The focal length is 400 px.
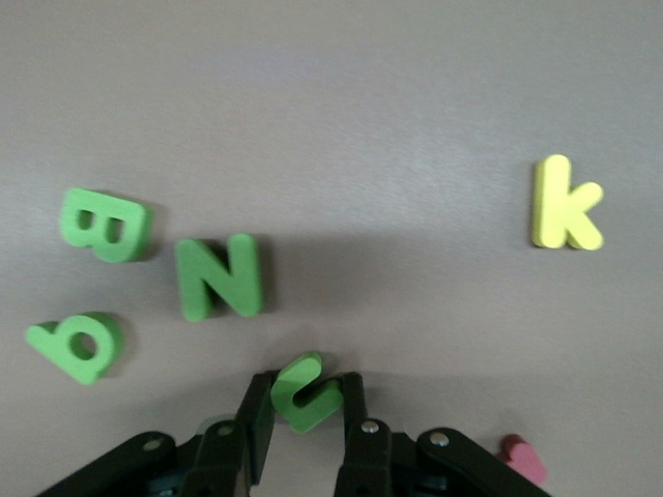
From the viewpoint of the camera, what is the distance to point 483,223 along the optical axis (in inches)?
5.99

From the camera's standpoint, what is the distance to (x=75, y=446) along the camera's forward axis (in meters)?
0.16

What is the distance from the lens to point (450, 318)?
155mm

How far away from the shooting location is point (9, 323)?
0.529 feet

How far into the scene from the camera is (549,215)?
5.64 inches

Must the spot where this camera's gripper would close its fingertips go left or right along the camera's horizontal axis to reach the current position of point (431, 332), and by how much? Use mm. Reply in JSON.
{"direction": "right", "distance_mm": 49}

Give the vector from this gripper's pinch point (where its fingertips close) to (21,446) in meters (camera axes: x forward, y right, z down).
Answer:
(0.000, -0.118, 0.021)

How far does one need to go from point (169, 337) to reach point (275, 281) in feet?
0.16

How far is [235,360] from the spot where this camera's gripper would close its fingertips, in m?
0.03

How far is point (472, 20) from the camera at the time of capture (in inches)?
5.81

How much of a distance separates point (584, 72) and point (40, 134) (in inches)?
8.24

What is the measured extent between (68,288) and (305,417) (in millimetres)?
107

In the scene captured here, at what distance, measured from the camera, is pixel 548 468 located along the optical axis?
0.515 ft

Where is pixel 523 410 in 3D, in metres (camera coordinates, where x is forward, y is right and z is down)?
(0.156, 0.074, 0.063)

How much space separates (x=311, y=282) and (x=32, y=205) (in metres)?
0.12

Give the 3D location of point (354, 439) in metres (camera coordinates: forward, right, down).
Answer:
(0.112, 0.006, 0.053)

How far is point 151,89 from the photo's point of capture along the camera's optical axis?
0.15 meters

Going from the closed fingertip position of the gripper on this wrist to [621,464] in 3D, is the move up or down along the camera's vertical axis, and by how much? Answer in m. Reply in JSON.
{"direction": "down", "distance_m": 0.024}

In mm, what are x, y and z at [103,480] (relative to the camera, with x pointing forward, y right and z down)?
(95, -55, 55)

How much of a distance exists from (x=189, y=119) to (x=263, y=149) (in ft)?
0.10

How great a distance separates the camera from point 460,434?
11.1 cm

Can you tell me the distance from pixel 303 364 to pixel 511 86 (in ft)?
0.42
